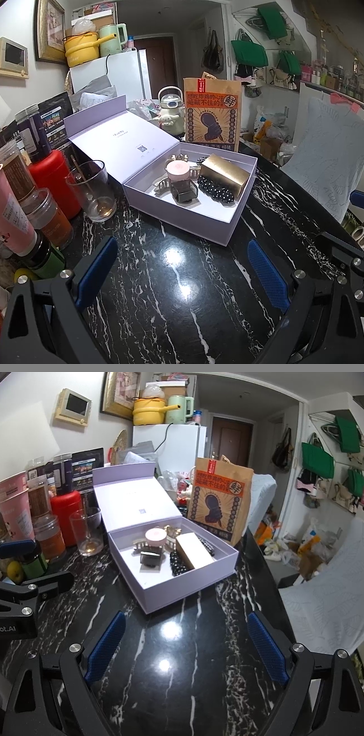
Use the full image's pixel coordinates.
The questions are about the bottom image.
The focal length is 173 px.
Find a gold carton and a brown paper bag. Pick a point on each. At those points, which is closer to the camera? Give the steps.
Gold carton: pixel (193, 553), depth ≈ 34.7 cm
Brown paper bag: pixel (218, 501), depth ≈ 43.3 cm
Comparison: 34.7 < 43.3
Closer: gold carton
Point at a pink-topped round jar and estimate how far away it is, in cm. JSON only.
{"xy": [156, 536], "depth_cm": 38.8}
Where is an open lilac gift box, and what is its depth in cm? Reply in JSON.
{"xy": [162, 596], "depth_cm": 28.4}
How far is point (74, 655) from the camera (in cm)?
6.4
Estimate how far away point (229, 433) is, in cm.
297.9
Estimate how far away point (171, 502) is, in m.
0.514
